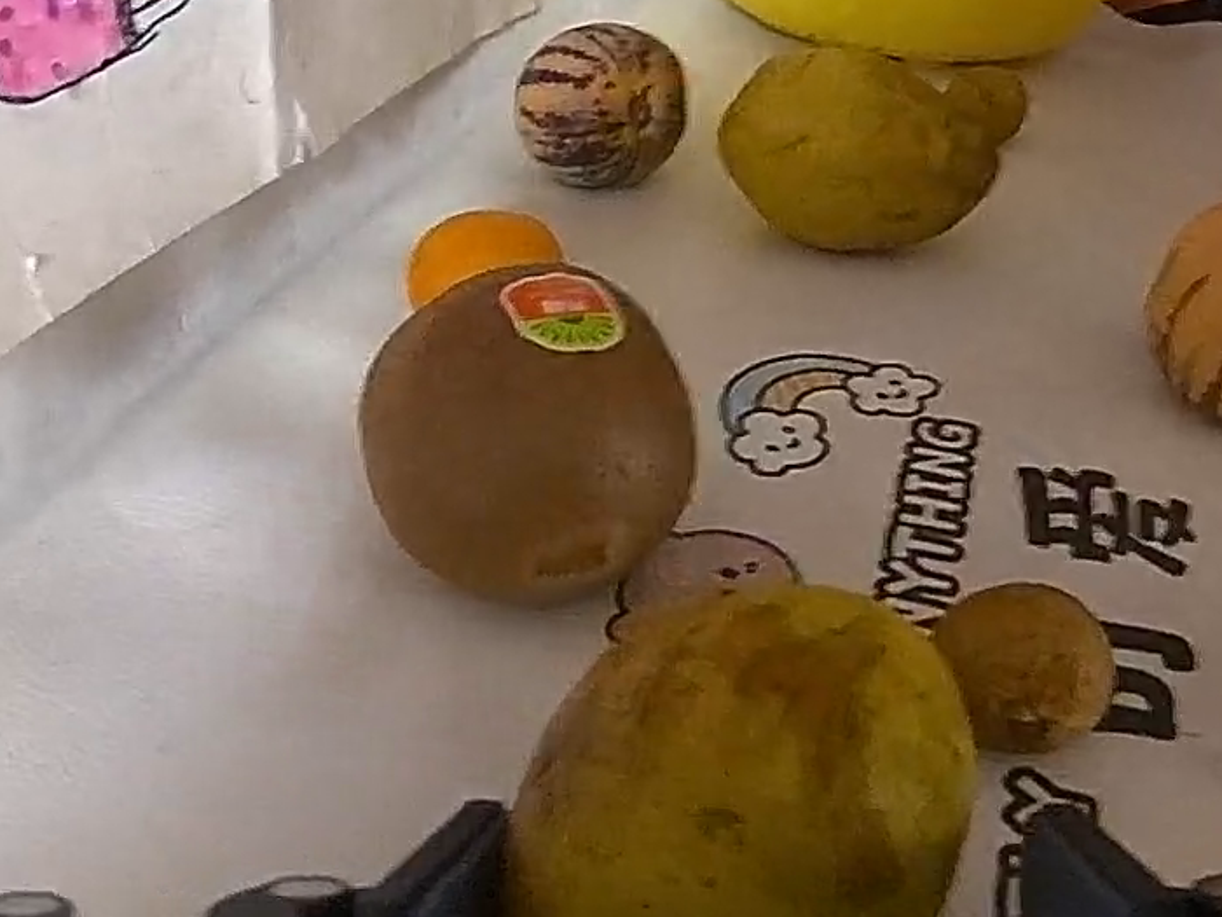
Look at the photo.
Tap the brown kiwi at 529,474 on its right side, camera view. Does the brown kiwi end up farther or closer, relative to the yellow-green fruit at 734,835?
Answer: farther
Suppose the yellow-green fruit at 734,835 and the brown kiwi were aligned directly in front of the lens, one behind the other. Which would be hidden, the brown kiwi or the yellow-green fruit at 734,835?
Answer: the brown kiwi
Should I tell a person facing the camera to turn to their left from the brown kiwi to find the yellow-green fruit at 734,835?
Answer: yes
